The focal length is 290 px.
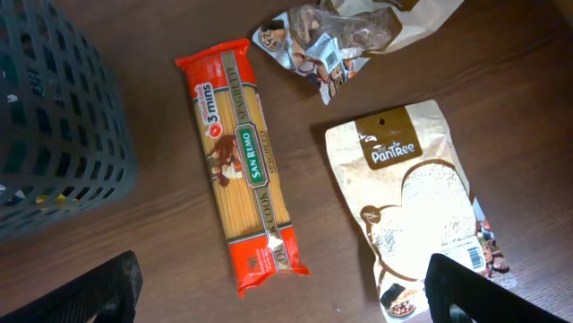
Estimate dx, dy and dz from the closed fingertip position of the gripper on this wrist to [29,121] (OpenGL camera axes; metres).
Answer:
(-0.185, 0.063, -0.115)

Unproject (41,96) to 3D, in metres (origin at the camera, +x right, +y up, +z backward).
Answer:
(-0.195, 0.052, -0.232)

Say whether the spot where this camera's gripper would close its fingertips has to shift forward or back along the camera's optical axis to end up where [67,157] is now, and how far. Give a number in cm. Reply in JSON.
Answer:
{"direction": "forward", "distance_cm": 15.2}

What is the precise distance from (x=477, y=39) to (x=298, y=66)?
9.73 inches

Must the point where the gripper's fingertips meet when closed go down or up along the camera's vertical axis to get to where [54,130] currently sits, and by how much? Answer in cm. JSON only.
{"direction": "up", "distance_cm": 5.9}

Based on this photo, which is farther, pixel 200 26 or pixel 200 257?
pixel 200 26

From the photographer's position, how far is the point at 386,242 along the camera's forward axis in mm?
333

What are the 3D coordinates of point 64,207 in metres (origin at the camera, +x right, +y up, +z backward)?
(-0.217, -0.046, -0.284)

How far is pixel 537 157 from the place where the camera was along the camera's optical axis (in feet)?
1.157

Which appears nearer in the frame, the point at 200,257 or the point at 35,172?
the point at 35,172

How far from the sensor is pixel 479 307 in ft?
0.227

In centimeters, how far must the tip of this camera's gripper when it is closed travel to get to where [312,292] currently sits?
28.3

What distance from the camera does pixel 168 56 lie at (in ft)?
1.365

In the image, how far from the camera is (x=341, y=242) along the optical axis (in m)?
0.355

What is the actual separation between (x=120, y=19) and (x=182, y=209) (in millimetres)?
304

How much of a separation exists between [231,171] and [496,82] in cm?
35.6

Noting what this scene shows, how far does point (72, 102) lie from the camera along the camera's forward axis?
10.77 inches

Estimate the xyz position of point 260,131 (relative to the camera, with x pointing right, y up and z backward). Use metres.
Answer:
(-0.029, 0.036, -0.360)

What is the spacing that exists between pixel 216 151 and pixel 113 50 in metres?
0.239

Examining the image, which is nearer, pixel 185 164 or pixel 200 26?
pixel 185 164

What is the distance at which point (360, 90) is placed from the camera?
15.15 inches

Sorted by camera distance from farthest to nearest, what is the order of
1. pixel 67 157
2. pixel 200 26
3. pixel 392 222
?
pixel 200 26, pixel 392 222, pixel 67 157

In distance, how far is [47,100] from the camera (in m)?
0.236

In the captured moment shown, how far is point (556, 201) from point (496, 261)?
0.351 ft

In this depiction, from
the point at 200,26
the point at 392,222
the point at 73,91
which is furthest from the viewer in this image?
the point at 200,26

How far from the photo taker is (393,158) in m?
0.354

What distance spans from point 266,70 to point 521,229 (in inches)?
14.69
